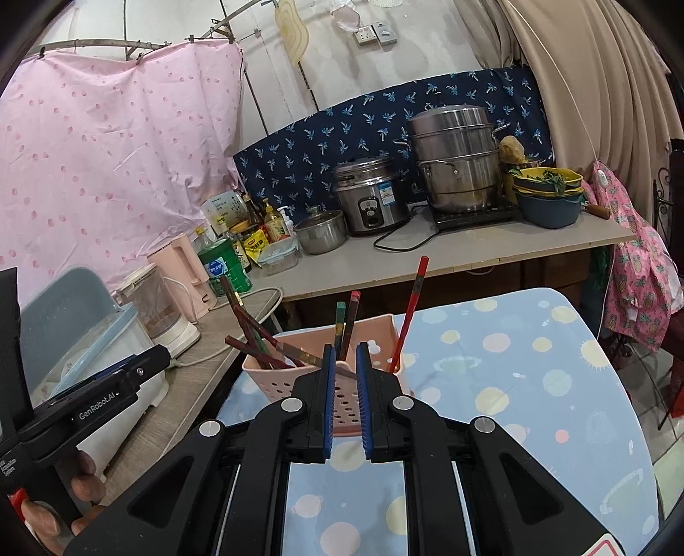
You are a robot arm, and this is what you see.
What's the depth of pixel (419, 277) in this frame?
0.270 m.
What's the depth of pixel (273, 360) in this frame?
0.268 m.
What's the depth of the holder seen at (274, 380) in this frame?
0.290 m.
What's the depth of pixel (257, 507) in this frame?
0.040 m.
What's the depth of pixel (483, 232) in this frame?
0.673 m.
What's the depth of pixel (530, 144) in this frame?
0.732 m.
